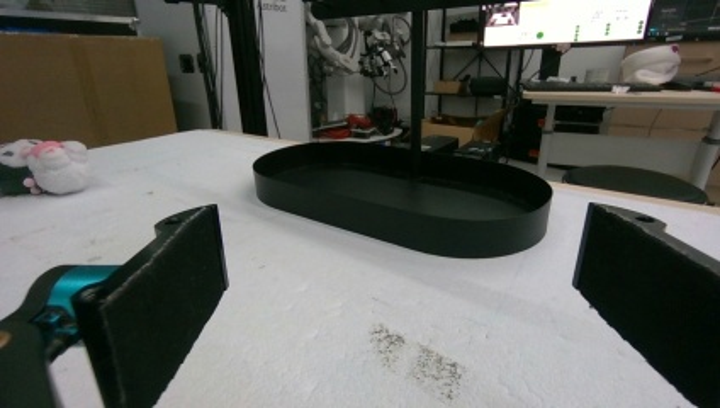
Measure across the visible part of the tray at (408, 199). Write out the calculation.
True size ≈ 25.7 cm
Edges: (253, 175), (547, 221)
Size in the image = √((547 − 253)² + (221 − 175)²) = 298 px
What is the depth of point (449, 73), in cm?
322.7
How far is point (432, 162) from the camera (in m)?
0.41
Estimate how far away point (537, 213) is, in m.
0.26
